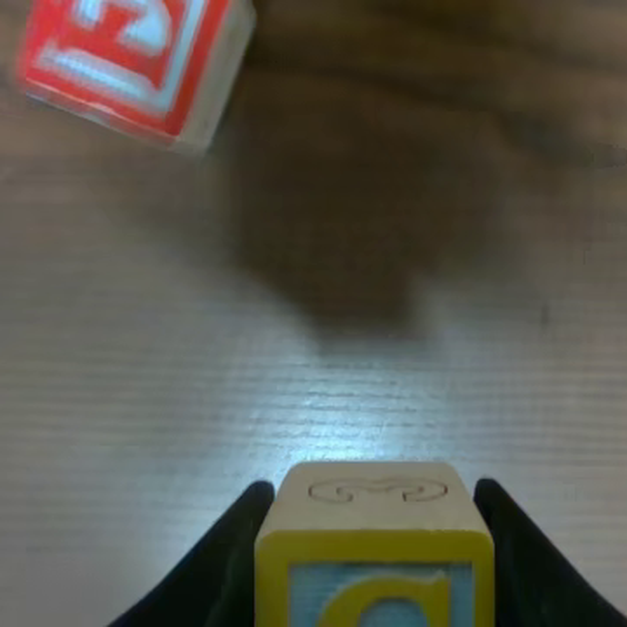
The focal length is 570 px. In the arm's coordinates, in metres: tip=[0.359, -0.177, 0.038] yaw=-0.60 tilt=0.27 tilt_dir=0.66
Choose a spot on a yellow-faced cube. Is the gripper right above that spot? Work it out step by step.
Yellow-faced cube: pixel (373, 542)
Going straight down, the gripper lands at: (344, 411)
Offset right in the picture: about 0.000 m
Offset up in the picture: about 0.011 m (as if seen from straight overhead; perspective puts the point's pixel below the landing spot)
Picture right, in the arm's axes = (cos(yaw), sin(yaw)) = (cos(-0.60), sin(-0.60)) = (0.825, -0.565)
Picture up, in the arm's axes = (-sin(yaw), cos(yaw)) = (0.565, 0.825)
Move = offset right * picture right + offset up * picture up = 0.000 * (0.825, -0.565) + 0.011 * (0.565, 0.825) = (0.006, 0.009) m
Target = tip + move = (0.359, -0.177) + (0.006, 0.009) = (0.365, -0.168) m
Length of the move = sqrt(0.006^2 + 0.009^2) = 0.011 m
Lined up (within 0.02 m)? 0.011 < 0.02, so yes
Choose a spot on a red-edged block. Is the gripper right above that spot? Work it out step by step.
Red-edged block: pixel (129, 61)
Going straight down, the gripper lands at: (344, 411)
Offset right in the picture: about -0.037 m
Offset up in the picture: about 0.074 m
Picture right, in the arm's axes = (cos(yaw), sin(yaw)) = (cos(-0.60), sin(-0.60)) = (0.825, -0.565)
Picture up, in the arm's axes = (-sin(yaw), cos(yaw)) = (0.565, 0.825)
Move = offset right * picture right + offset up * picture up = -0.037 * (0.825, -0.565) + 0.074 * (0.565, 0.825) = (0.011, 0.082) m
Target = tip + move = (0.359, -0.177) + (0.011, 0.082) = (0.370, -0.095) m
Length of the move = sqrt(0.011^2 + 0.082^2) = 0.083 m
Lined up (within 0.02 m)? 0.083 >= 0.02, so no
